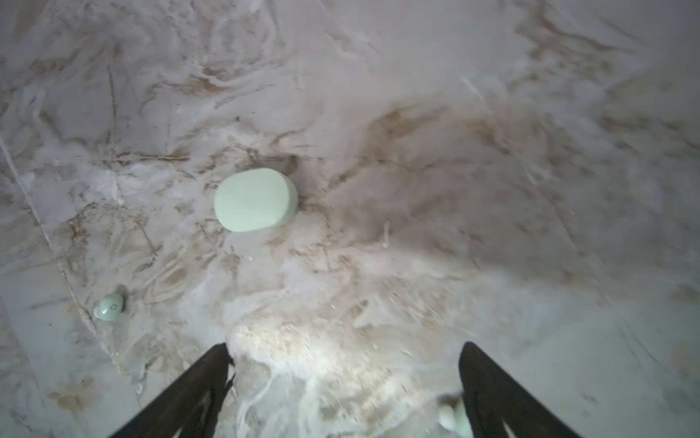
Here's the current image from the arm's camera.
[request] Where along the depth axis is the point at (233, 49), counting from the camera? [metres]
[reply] 0.209 metres.
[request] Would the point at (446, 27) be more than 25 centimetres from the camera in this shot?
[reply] No.
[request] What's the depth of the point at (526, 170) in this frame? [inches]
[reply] 6.5 inches.
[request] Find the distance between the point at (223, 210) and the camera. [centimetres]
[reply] 17.8 centimetres.
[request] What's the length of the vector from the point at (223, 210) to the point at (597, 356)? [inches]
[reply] 10.4 inches.
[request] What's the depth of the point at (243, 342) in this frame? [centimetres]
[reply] 19.9 centimetres.
